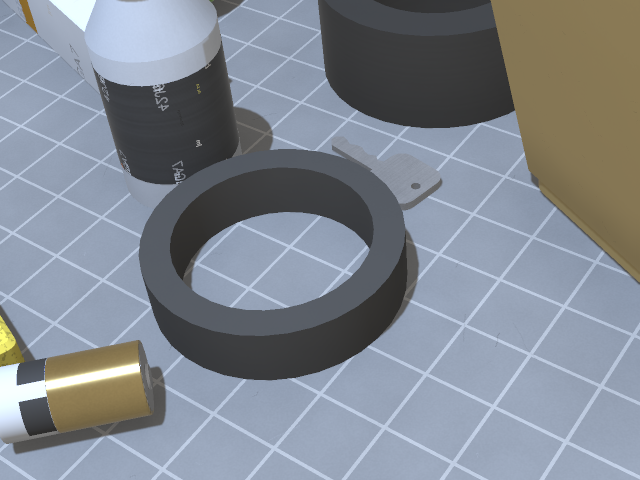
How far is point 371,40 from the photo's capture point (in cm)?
44.0

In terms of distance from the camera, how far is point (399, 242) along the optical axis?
0.376 m

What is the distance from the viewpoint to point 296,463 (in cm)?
34.1

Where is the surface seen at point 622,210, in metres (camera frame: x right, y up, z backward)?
(0.104, 0.010, -0.359)

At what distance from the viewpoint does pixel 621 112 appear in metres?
0.316

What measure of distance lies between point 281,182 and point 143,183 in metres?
0.059

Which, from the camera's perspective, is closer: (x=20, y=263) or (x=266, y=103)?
(x=20, y=263)

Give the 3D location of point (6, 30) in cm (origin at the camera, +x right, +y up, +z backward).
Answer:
(-16.6, 11.1, -55.1)

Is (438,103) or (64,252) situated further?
(438,103)

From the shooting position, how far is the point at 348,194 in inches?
15.93

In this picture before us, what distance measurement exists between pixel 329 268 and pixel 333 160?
0.044 meters

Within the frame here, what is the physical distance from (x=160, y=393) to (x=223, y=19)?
0.795 feet

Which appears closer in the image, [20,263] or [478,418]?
[478,418]

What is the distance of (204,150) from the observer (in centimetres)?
41.8

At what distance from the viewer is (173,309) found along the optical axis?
1.188 feet

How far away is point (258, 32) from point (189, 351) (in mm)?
214

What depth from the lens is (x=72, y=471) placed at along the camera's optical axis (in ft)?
1.135
